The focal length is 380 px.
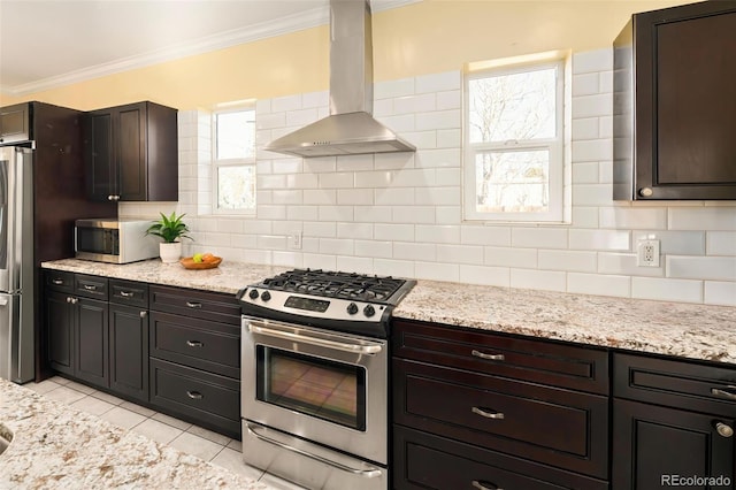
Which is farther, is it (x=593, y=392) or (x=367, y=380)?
(x=367, y=380)

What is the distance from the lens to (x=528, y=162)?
7.59 feet

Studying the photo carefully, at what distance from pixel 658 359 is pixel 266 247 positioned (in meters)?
2.46

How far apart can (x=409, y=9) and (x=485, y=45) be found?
558 mm

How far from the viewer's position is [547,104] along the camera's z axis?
2.26 meters

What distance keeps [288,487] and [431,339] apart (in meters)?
1.14

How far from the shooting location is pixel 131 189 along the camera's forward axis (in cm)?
314

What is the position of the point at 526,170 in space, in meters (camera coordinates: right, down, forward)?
(0.96, -0.45, 2.32)

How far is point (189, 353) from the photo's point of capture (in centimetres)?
238

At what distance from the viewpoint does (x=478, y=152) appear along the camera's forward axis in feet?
7.89

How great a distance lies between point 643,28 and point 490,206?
1.11 metres

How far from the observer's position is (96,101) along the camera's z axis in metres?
3.77

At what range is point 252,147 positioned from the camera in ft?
10.4

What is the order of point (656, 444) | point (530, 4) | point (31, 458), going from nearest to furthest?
point (31, 458), point (656, 444), point (530, 4)

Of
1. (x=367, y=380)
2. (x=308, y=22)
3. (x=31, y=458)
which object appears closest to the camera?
(x=31, y=458)

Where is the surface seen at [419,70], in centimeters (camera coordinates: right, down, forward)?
(32, -110, 241)

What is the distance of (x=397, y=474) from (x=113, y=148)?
3.28 meters

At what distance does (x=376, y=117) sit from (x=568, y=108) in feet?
3.76

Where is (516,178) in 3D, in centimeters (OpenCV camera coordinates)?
(92, -41, 234)

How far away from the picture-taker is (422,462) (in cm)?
173

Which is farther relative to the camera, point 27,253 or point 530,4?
point 27,253

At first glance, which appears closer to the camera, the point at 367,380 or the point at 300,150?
the point at 367,380

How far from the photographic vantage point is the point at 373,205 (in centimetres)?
257
